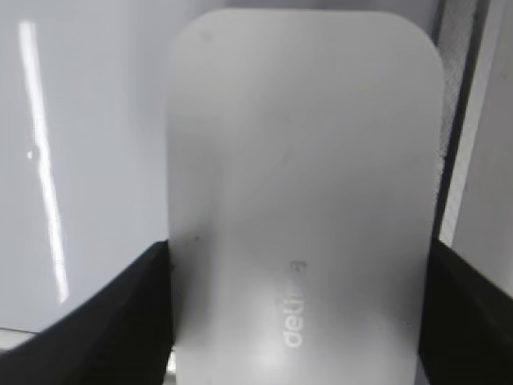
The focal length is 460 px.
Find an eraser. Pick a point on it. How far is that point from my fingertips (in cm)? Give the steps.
Where the fingertips would meet: pixel (294, 270), depth ≈ 12.1 cm
Eraser: pixel (301, 151), depth ≈ 10.5 cm
Forward = object depth - fingertip depth = 10.5 - 12.1 = -1.6 cm
Right of the fingertips ≈ 0.2 cm
Down from the fingertips ≈ -3.0 cm
Straight-line distance = √(forward² + right² + down²) = √((-1.6)² + 0.2² + (-3.0)²) = 3.4 cm
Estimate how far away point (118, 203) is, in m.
0.17
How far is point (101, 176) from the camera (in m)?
0.17
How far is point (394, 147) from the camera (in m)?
0.10
